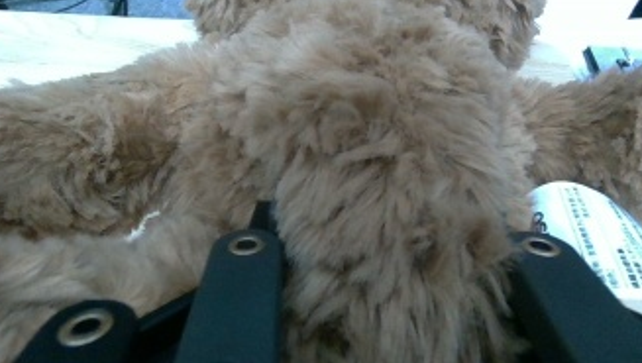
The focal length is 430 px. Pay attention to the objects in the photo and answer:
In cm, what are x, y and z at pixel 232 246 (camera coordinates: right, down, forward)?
(-1.6, 1.1, 7.6)

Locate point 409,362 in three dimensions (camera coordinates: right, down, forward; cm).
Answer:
(1.4, 2.8, 6.8)

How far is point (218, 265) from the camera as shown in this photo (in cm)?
7.1

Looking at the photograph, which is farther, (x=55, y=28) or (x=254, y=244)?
(x=55, y=28)

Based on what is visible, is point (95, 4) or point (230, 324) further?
point (95, 4)

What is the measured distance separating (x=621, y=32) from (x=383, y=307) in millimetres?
1643

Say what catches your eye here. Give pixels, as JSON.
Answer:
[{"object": "printed white label", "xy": [619, 244]}]

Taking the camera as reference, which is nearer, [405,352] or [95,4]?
[405,352]

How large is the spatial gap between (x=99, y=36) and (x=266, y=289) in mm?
326

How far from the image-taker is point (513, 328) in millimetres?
68

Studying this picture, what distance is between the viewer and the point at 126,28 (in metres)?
0.325

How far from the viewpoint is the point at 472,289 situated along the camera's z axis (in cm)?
7.0

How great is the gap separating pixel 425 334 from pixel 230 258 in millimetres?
34

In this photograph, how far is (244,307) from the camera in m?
0.062

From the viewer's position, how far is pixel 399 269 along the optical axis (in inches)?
2.82

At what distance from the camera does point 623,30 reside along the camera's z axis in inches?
51.73

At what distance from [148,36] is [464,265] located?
0.319 metres

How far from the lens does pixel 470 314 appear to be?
0.227 ft
